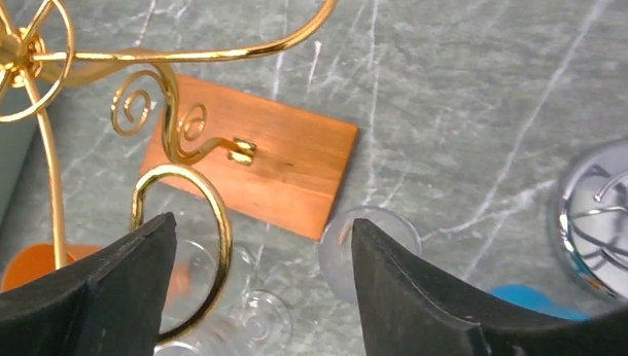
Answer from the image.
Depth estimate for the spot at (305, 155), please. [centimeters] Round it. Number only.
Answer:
45
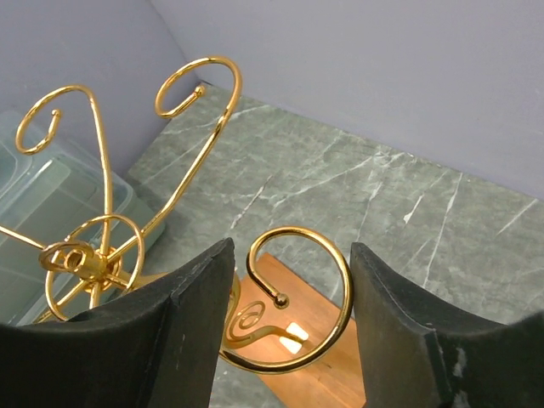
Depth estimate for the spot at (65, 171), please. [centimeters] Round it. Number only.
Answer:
46
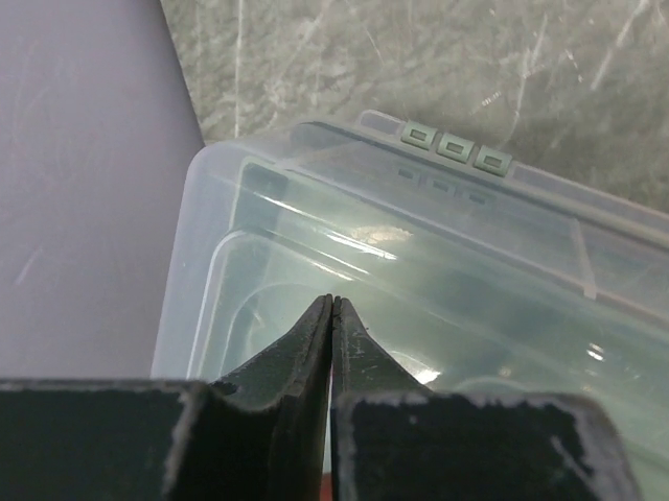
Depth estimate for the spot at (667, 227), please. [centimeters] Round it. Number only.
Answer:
29
